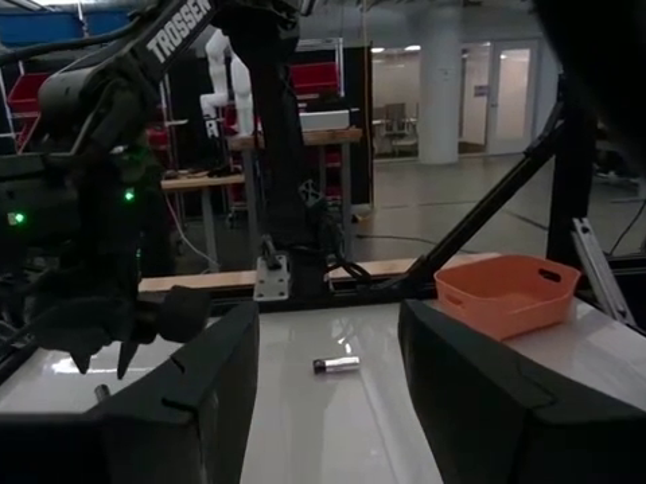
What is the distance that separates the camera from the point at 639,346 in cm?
49.7

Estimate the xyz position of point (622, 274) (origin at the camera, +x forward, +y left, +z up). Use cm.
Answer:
(65.5, -42.8, -4.7)

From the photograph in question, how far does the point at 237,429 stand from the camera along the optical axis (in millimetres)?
81

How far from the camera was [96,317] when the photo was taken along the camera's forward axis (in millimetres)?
317

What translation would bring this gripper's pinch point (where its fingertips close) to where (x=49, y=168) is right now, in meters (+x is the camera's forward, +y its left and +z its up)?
(0.180, 0.193, 0.072)

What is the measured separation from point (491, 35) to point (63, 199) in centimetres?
564.1

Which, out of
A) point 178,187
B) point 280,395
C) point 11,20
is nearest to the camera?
point 280,395

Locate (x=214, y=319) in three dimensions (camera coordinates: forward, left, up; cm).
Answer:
(61.4, 15.6, -11.1)

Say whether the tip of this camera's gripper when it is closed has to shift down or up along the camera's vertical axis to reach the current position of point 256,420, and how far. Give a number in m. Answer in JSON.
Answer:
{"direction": "down", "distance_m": 0.146}

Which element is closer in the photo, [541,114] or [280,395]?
[280,395]

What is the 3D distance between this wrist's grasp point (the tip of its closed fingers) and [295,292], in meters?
0.529

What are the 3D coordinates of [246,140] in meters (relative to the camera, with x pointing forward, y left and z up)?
(2.617, 0.465, 0.616)

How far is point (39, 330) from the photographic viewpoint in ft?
0.998

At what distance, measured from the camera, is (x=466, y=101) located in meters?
5.107

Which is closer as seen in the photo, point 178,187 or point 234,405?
point 234,405

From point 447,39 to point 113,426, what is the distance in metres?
5.550

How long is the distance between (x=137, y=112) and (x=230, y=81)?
2.488 m

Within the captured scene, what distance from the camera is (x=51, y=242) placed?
300 mm

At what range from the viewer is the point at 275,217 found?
0.587m

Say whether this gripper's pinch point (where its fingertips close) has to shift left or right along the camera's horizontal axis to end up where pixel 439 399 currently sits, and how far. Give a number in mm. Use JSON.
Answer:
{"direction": "right", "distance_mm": 21}

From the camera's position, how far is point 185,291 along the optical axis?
1.310 feet

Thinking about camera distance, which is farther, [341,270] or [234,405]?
[341,270]

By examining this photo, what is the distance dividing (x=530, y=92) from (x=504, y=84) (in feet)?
1.059

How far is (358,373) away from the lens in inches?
18.43

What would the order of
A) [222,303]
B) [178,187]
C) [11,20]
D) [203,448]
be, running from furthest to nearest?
[11,20]
[178,187]
[222,303]
[203,448]

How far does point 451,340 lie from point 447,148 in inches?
211.70

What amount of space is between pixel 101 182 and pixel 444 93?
17.067ft
